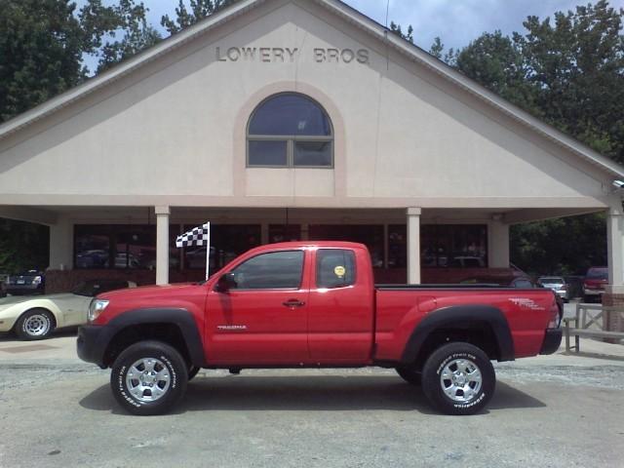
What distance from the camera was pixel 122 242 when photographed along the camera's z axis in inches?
746

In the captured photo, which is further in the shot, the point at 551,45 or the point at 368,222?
the point at 551,45

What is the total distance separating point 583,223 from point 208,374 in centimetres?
3192

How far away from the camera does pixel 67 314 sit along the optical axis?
45.2ft

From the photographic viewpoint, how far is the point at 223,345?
7105 mm

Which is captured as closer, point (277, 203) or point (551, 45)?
point (277, 203)

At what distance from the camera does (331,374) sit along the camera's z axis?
382 inches

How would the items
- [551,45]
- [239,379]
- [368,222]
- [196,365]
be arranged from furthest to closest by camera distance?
[551,45] > [368,222] > [239,379] > [196,365]

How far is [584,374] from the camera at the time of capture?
10070 mm

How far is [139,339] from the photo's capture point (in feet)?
24.4

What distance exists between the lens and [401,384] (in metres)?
8.98

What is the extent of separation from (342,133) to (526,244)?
2722 cm

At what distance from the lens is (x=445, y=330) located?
7.42m

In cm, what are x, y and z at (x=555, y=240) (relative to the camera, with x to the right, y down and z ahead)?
(1469, 38, 3812)

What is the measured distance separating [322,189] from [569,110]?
36723 millimetres

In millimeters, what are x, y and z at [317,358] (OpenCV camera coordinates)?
(61, 1415, 7188)

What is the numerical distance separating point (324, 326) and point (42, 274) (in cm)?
2351

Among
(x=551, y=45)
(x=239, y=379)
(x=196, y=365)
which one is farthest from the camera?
(x=551, y=45)

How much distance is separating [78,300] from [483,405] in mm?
9998

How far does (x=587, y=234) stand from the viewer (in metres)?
37.2

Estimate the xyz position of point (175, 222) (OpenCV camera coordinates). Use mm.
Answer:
(-4026, -332, 18688)

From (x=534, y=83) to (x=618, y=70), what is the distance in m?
5.75
